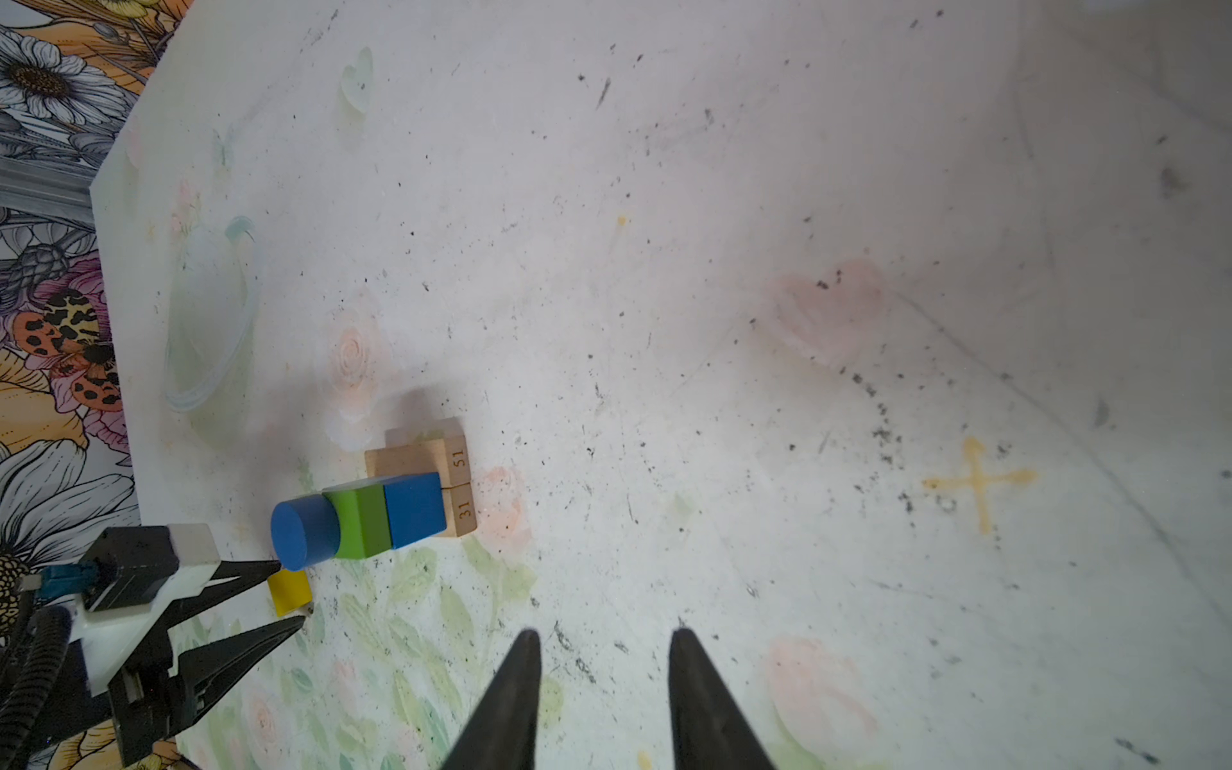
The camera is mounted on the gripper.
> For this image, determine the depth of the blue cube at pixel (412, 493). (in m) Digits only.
0.218
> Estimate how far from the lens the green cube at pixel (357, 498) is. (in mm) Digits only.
195
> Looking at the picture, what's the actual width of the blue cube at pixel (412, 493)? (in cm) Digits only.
2.7
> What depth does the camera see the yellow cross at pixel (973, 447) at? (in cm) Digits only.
12.9
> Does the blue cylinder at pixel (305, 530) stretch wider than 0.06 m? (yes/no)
No.
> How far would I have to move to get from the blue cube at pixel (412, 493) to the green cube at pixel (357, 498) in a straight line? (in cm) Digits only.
2.7
